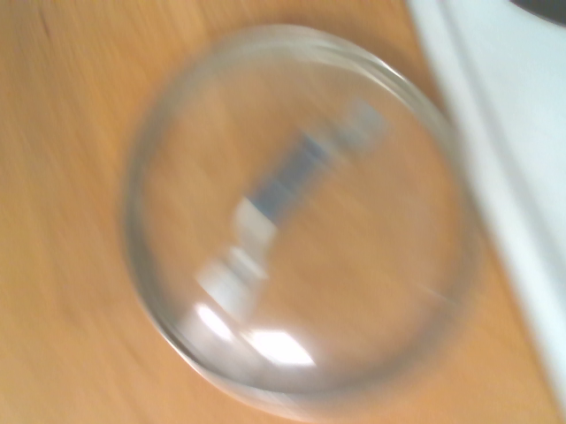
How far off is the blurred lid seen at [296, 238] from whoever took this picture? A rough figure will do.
The blurred lid seen at [296, 238] appears at a camera distance of 310 mm.
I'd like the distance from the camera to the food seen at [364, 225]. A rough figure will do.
I can't spot any food.
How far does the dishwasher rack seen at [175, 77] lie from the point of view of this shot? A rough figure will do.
I can't spot any dishwasher rack.
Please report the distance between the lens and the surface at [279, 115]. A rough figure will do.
By my estimate, the surface at [279, 115] is 311 mm from the camera.
